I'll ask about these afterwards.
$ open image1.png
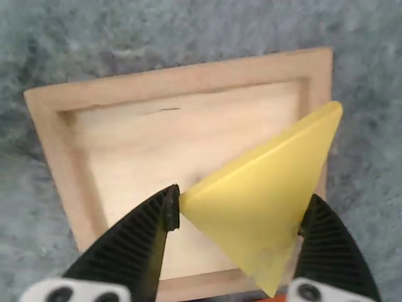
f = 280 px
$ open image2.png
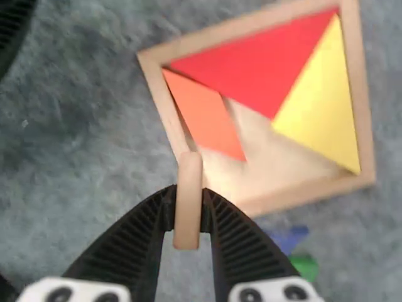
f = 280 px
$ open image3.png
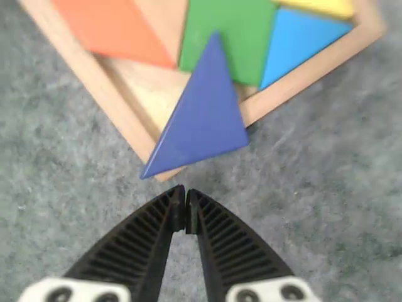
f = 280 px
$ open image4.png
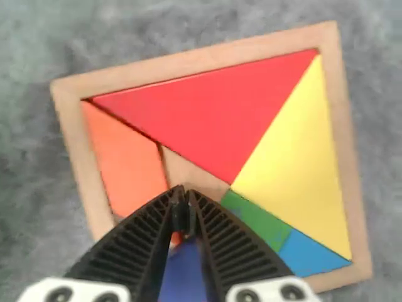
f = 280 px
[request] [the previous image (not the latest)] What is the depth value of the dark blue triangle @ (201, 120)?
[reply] 11.9 cm
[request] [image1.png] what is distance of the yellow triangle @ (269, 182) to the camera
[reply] 11.4 cm
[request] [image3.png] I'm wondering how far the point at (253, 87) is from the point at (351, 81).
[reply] 4.8 cm
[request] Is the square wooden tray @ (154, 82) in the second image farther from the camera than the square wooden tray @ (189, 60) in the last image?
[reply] Yes
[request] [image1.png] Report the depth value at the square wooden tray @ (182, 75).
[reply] 12.5 cm
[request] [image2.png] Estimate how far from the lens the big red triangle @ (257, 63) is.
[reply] 16.2 cm
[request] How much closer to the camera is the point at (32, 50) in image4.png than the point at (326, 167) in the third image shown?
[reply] 2.2 cm
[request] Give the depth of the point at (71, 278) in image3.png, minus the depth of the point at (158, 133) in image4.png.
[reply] -4.7 cm
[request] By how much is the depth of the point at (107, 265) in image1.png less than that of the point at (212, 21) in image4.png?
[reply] 4.3 cm
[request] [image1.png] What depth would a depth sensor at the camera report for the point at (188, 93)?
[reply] 13.0 cm
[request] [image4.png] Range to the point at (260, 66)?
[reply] 12.3 cm
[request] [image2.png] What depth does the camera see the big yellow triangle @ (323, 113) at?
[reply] 17.3 cm
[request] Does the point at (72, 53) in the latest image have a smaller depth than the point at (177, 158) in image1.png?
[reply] Yes
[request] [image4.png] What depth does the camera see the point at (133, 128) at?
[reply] 12.5 cm
